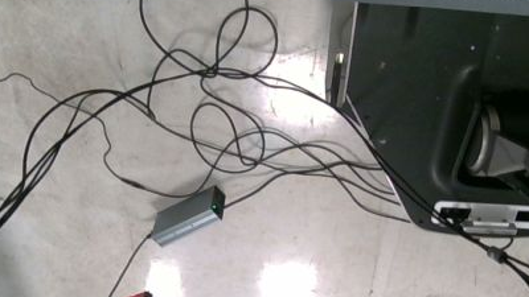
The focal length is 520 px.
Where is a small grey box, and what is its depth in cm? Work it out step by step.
Pixel: (201, 210)
Endpoints: (154, 231), (223, 199)
Size in pixels = √((223 − 154)² + (231 − 199)²) = 76 px
Real size ≈ 20.7 cm
Depth = focal length × real size / size in pixels = 520 × 20.7 / 76 = 141.6 cm
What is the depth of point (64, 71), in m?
1.19
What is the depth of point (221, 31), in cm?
111.2
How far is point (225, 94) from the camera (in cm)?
121.3
